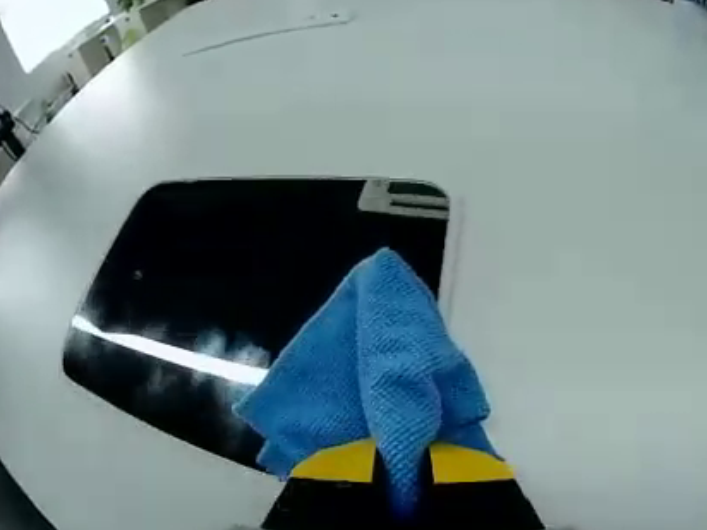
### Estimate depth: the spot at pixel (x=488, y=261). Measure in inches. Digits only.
6.6

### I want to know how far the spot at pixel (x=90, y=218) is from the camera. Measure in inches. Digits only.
10.5

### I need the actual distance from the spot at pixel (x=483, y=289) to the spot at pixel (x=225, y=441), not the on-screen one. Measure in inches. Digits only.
5.4

